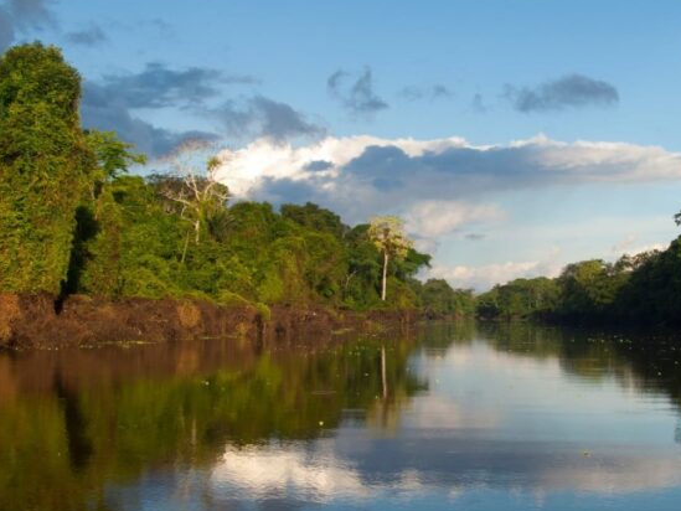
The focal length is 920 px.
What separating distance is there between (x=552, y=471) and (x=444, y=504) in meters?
2.57

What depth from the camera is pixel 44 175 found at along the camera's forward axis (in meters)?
40.1

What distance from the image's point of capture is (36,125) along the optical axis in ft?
131

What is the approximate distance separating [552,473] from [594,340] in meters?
54.9

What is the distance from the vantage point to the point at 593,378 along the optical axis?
92.9 feet

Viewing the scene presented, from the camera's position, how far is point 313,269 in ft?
262

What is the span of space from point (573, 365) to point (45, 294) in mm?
22026

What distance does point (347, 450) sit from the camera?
14.4m

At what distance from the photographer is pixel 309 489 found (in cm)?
1149

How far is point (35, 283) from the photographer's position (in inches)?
1543

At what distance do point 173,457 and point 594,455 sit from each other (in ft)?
20.8

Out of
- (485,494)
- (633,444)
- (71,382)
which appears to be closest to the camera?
(485,494)

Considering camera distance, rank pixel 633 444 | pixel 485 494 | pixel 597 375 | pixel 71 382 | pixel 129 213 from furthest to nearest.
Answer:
pixel 129 213
pixel 597 375
pixel 71 382
pixel 633 444
pixel 485 494

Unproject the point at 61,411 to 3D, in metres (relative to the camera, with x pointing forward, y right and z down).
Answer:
(18.71, -5.45, 3.07)

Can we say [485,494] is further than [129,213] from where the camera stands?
No

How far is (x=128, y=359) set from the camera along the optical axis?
3475 cm

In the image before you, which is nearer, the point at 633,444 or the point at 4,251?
the point at 633,444

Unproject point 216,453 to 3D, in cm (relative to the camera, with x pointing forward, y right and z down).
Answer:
(1408, -185, 298)

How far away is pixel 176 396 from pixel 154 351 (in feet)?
60.6

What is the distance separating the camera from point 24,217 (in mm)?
38625

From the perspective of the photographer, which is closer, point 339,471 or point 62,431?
point 339,471

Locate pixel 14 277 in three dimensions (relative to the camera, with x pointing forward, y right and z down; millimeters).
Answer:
(37904, -12825, 867)

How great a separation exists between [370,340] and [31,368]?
102 feet
